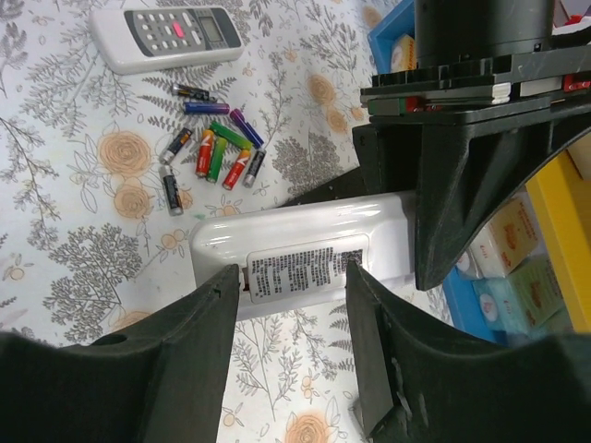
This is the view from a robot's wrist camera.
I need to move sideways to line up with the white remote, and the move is 0.133m left.
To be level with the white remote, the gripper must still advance 0.235m.
